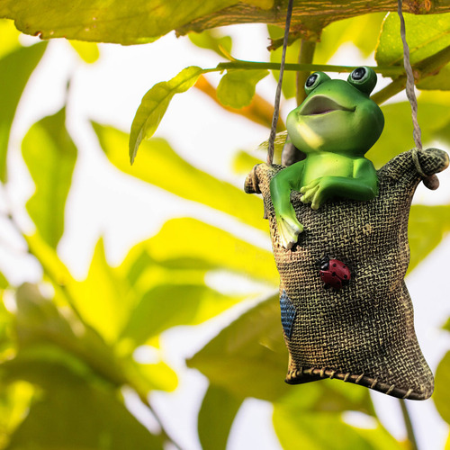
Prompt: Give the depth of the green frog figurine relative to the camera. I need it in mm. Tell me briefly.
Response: The green frog figurine sits 238 millimetres from the camera.

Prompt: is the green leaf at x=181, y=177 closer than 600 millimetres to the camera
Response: yes

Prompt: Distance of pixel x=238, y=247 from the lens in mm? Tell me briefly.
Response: The estimated depth of pixel x=238, y=247 from the camera is 405 millimetres.

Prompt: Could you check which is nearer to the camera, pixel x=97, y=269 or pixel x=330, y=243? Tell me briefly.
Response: Comparing how far pixel x=97, y=269 and pixel x=330, y=243 are from the camera, the nearer is pixel x=330, y=243.

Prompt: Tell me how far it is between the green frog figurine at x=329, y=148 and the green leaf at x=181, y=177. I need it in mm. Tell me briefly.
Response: From the green frog figurine at x=329, y=148 to the green leaf at x=181, y=177 it is 170 millimetres.

